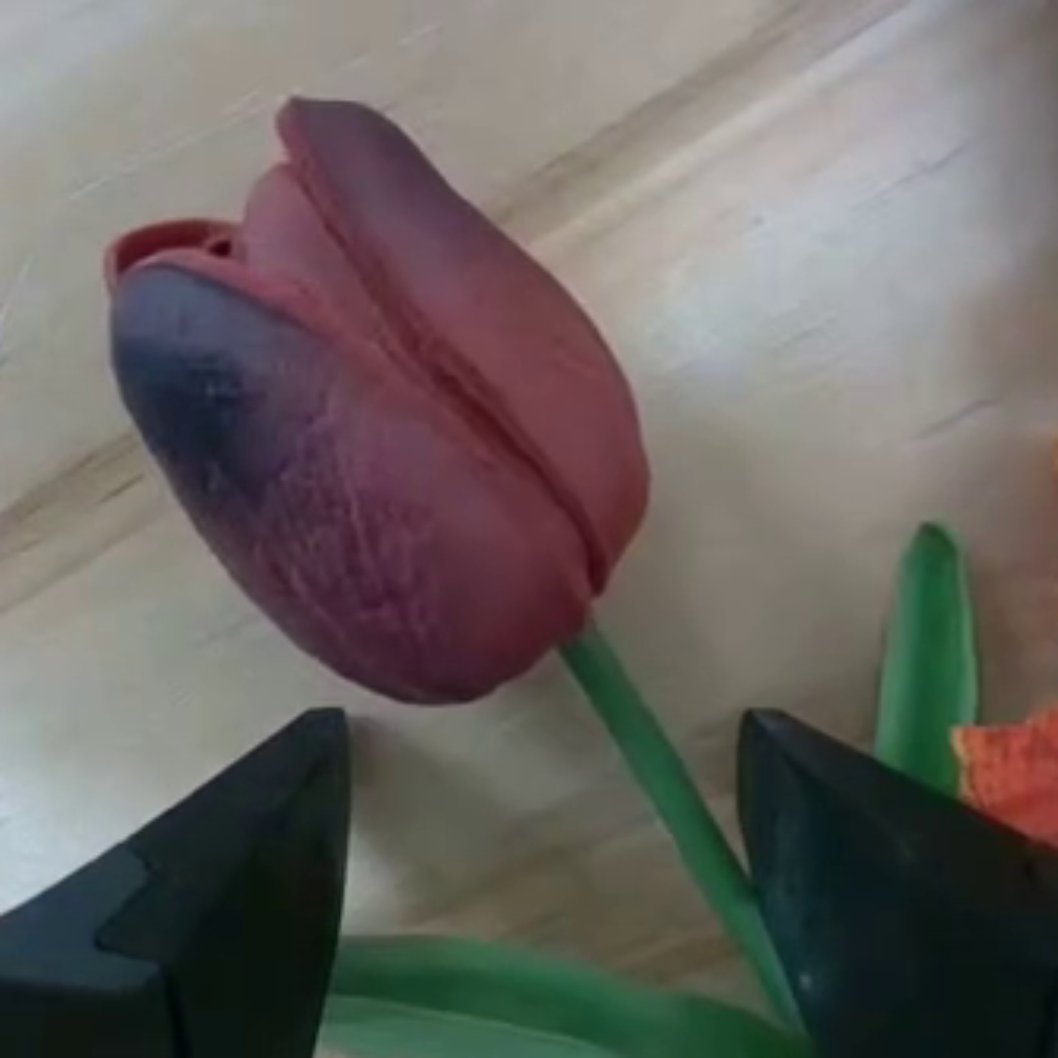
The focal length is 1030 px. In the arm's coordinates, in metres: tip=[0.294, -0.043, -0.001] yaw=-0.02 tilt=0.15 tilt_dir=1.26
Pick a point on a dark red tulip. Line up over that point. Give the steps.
Dark red tulip: pixel (380, 399)
Going straight down, the gripper lands at: (548, 755)
Offset right in the image ≈ -0.016 m
Offset up in the image ≈ 0.039 m
Image right, in the arm's axes = (cos(yaw), sin(yaw)) = (cos(-0.02), sin(-0.02)) = (1.000, -0.020)
Image up, in the arm's axes = (-sin(yaw), cos(yaw)) = (0.020, 1.000)
Move = offset right * image right + offset up * image up = -0.016 * (1.000, -0.020) + 0.039 * (0.020, 1.000) = (-0.015, 0.039) m
Target = tip + move = (0.294, -0.043) + (-0.015, 0.039) = (0.279, -0.004) m
Length of the move = sqrt((-0.015)^2 + 0.039^2) = 0.042 m
Lined up before moving (within 0.02 m)? 0.042 >= 0.02, so no
